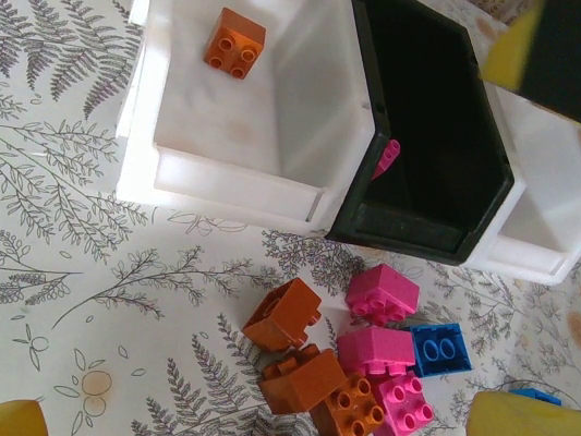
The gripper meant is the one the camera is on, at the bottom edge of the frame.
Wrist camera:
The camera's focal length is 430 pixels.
Operator: Where do I need to move, side to side and up and down, to be pointing at the blocky orange-brown lego at (238, 38)? A rough figure will do.
Robot: left: 1 cm / up: 8 cm
Operator: How far is the blue brick at (438, 343) in front of your fingers, counting only the direction they point? A rough figure will do.
Robot: around 15 cm
Operator: What's the camera's distance to the orange-brown brick at (349, 414)? A rough figure will do.
Robot: around 23 cm
Operator: L/R offset to the orange-brown brick at (349, 414) from the tips? A rough figure will do.
Robot: right: 5 cm
Operator: Where does the blue brick at (438, 343) sit laterally compared with the fingertips? A rough figure will do.
Robot: right: 12 cm
Operator: Moving forward 10 cm along where it's aimed, does the hand stay short of the blocky orange-brown lego at (238, 38)? Write 1 for yes and 0 for no.
Robot: 1
